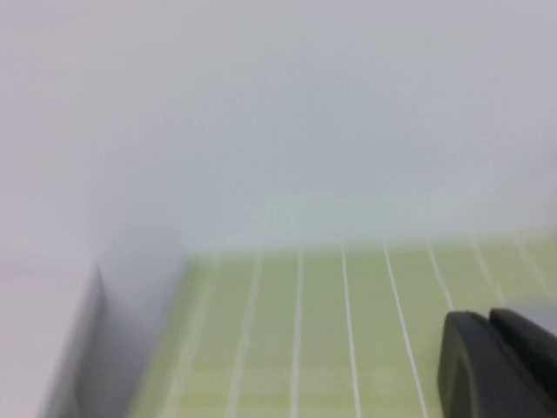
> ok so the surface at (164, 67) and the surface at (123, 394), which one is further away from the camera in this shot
The surface at (123, 394).
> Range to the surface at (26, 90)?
51.6 centimetres.
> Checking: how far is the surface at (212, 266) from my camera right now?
63.4 centimetres.
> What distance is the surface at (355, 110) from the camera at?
54.2 centimetres.
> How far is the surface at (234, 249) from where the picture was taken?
60.9 centimetres.
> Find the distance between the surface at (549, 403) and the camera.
7.5 centimetres.
